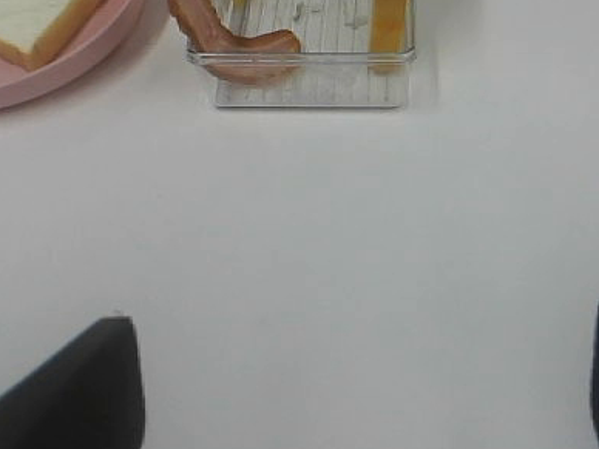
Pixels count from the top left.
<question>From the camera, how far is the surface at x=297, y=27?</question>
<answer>Around 518 mm.</answer>
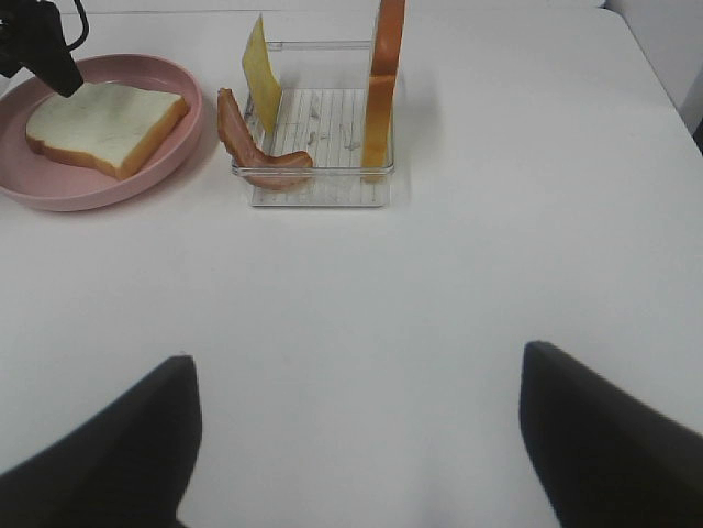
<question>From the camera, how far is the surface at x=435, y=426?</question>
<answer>Around 353 mm.</answer>
